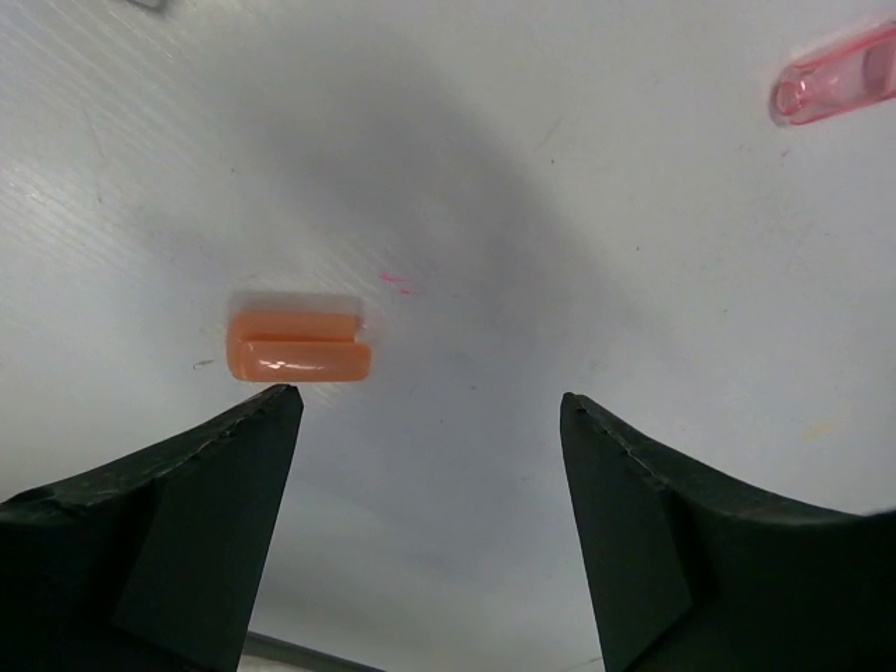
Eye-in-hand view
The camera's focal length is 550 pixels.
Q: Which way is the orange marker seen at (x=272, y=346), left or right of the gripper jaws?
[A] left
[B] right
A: [A]
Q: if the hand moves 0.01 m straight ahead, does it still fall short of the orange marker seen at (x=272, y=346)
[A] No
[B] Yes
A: [B]
